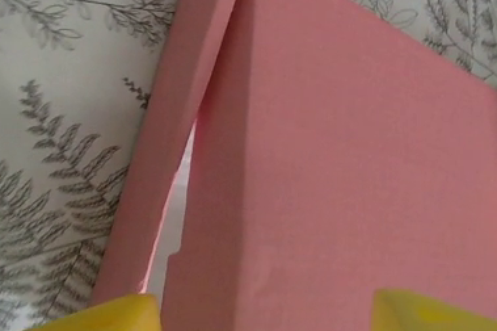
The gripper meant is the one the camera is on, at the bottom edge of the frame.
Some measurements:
Looking at the image, does the pink box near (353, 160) sit to the right of the end effector? -> Yes.
Tell me whether the jaws would still fall short of the pink box once pushed 10 centimetres along their axis. -> No.
